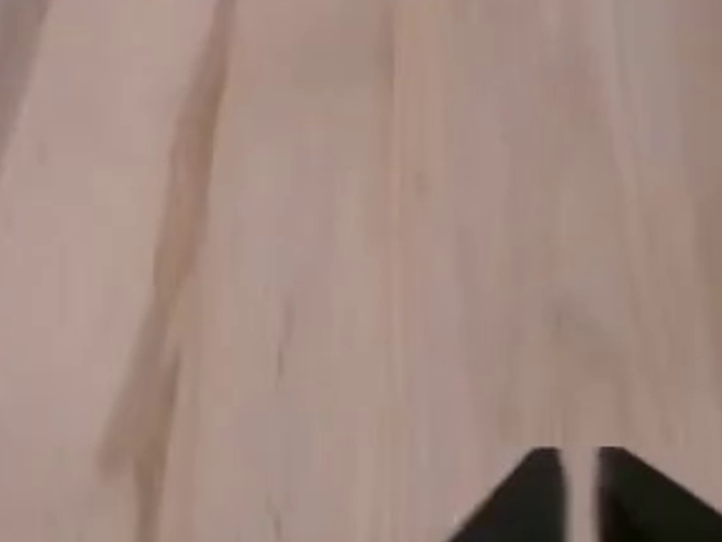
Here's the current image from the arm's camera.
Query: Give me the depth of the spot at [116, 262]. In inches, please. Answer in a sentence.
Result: I'd say 8.2 inches.
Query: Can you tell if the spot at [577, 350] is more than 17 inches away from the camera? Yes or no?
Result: No.
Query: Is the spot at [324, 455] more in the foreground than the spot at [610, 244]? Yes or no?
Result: Yes.
